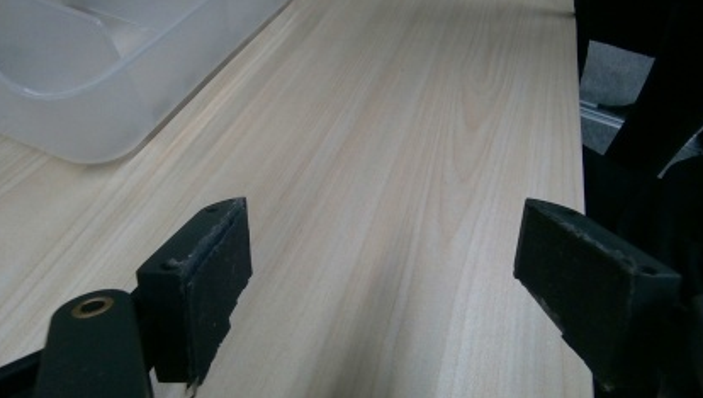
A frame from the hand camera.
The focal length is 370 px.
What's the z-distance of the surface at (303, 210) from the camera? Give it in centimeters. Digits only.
17.9
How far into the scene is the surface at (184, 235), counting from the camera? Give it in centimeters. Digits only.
7.8
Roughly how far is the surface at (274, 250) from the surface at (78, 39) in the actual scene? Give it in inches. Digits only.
4.6
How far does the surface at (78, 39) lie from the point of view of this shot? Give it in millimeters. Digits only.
149
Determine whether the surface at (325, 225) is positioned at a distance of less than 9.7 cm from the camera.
No.
